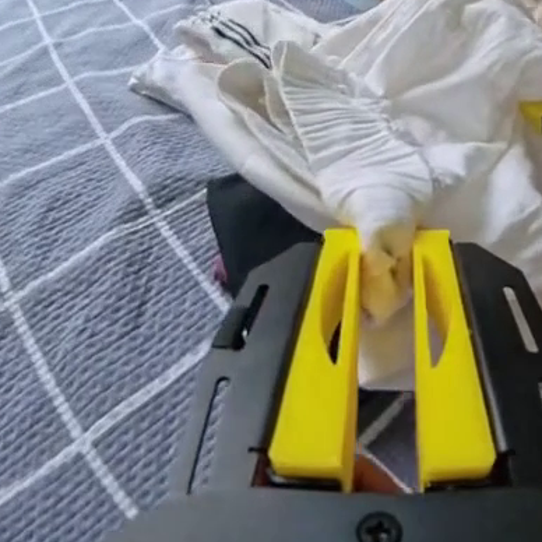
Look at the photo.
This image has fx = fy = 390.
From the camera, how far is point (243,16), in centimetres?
Estimated at 53.3 centimetres.
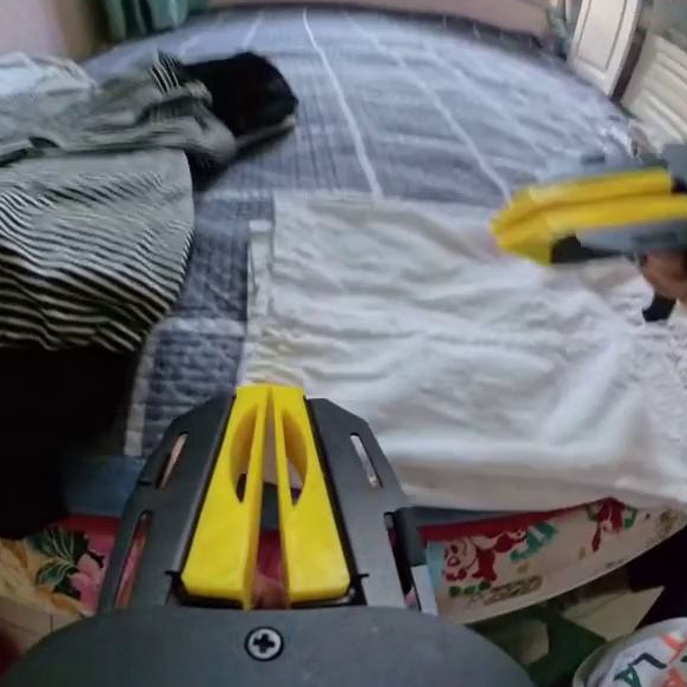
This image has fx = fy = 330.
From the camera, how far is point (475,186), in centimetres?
Estimated at 38.3 centimetres.
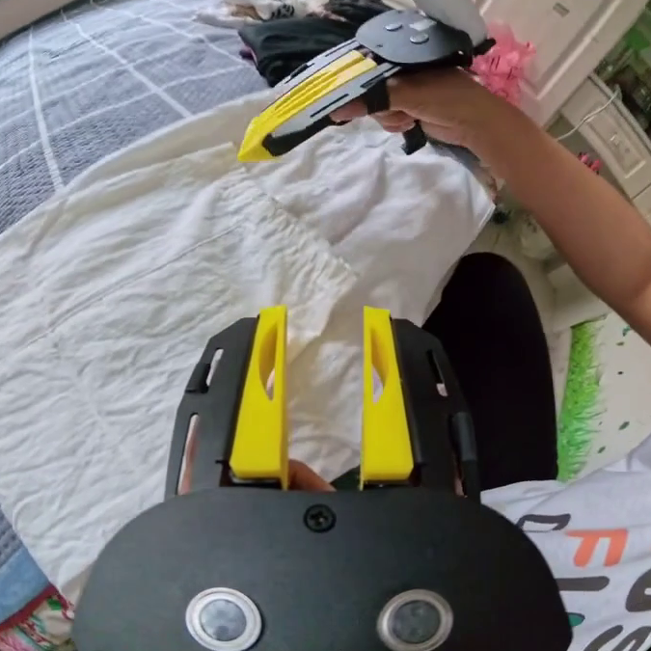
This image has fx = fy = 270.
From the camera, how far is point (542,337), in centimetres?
Estimated at 27.6 centimetres.
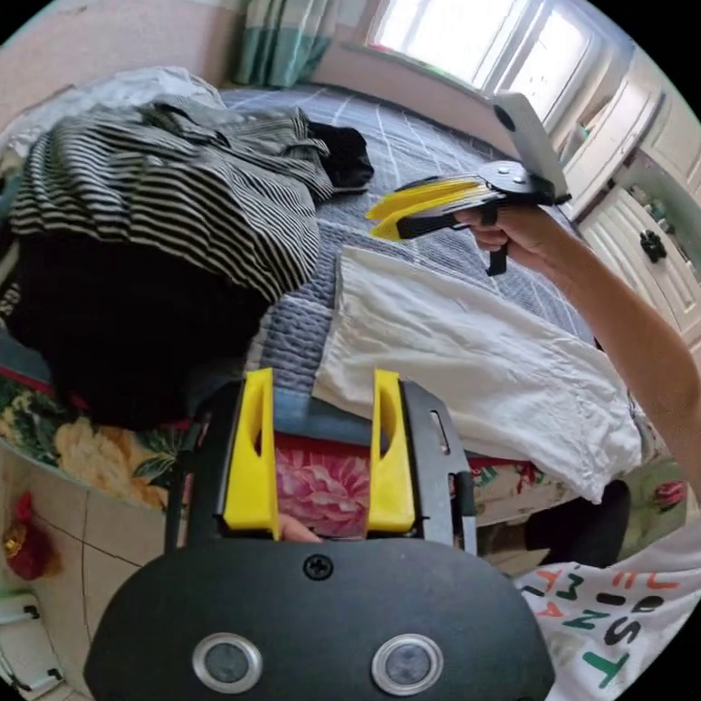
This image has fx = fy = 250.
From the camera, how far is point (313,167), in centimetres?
Estimated at 32.9 centimetres.
